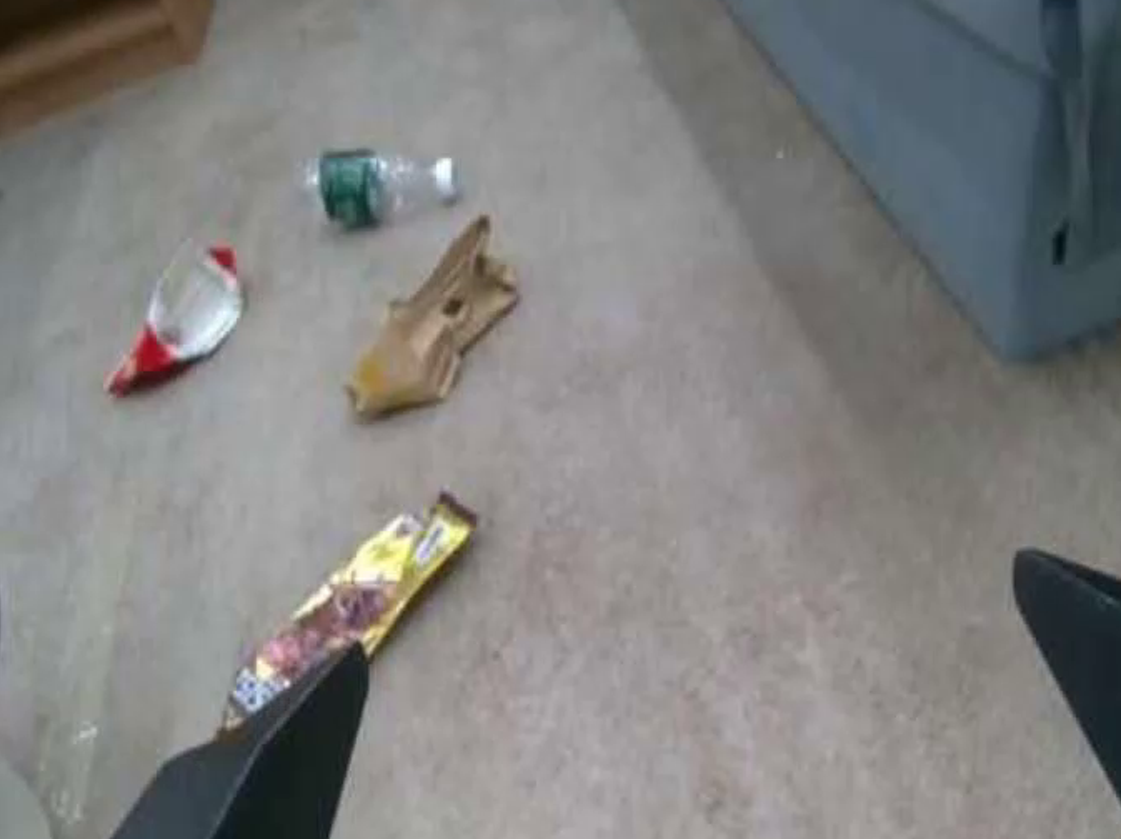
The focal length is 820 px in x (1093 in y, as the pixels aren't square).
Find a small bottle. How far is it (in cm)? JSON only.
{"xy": [367, 188], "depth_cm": 89.0}
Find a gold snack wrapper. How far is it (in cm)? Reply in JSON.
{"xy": [362, 601], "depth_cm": 58.2}
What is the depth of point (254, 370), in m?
0.806
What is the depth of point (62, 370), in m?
0.880
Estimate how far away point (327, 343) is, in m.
0.807
